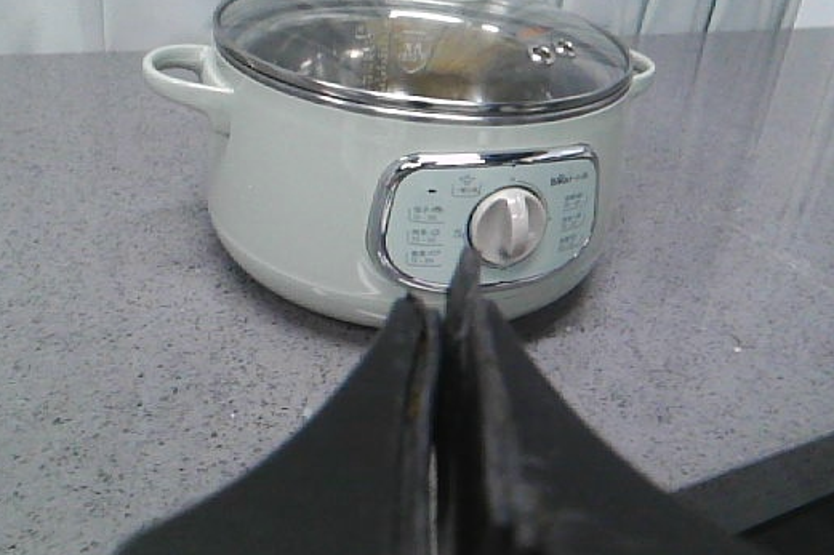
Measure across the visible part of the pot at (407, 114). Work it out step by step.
Physical span ≈ 25.7 cm
Edges: (216, 230), (620, 43)
Span in the image = √((620 − 216)² + (230 − 43)²) = 445 px
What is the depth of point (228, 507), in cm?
6.3
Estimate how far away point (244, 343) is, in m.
0.41
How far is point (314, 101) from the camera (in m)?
0.36
